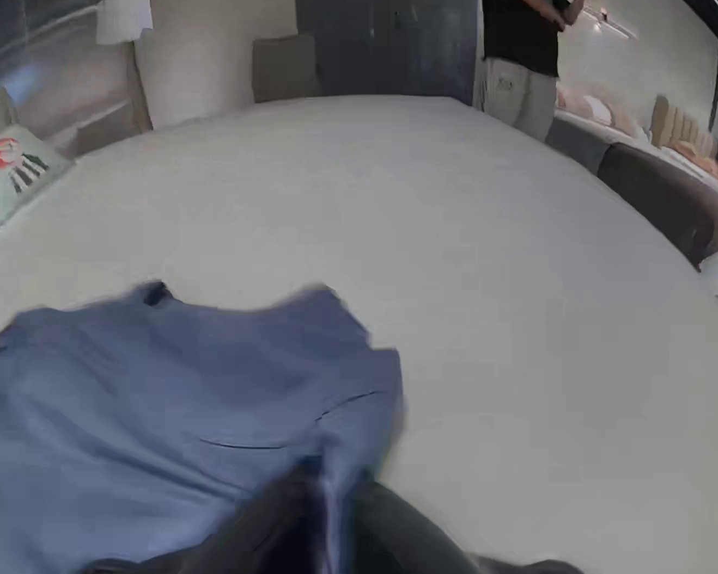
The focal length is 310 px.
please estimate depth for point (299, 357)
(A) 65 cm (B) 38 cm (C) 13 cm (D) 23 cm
C

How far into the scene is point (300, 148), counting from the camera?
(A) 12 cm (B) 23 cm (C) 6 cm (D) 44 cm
D

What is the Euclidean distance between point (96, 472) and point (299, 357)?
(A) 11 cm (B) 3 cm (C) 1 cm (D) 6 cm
A

